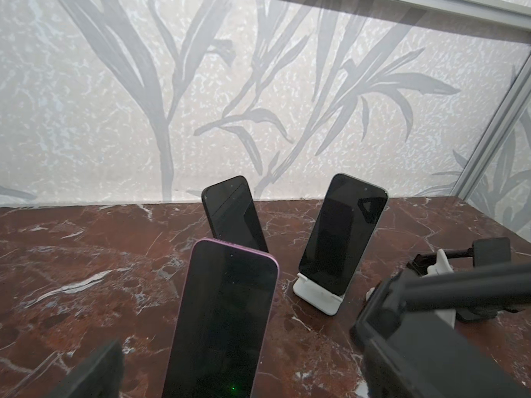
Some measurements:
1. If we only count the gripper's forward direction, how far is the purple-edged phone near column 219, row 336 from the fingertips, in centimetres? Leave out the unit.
7.6
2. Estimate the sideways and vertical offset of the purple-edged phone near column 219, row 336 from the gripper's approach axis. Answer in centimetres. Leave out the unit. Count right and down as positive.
-1.9, 8.9
